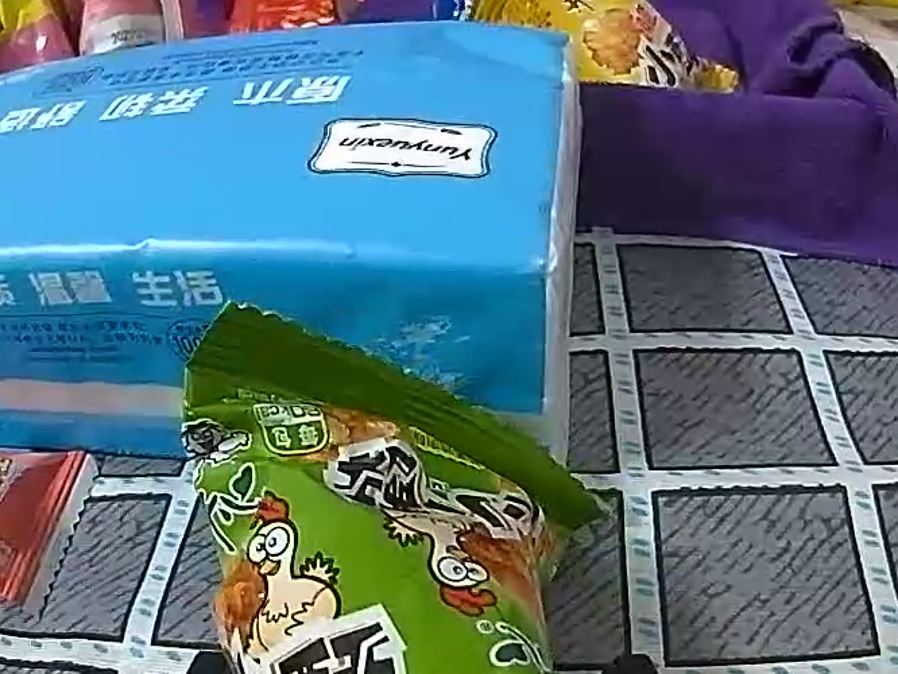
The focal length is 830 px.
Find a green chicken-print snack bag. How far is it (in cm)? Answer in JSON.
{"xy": [394, 626], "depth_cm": 9.3}
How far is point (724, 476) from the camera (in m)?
0.145
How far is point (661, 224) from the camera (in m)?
0.195
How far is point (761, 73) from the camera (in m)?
0.211
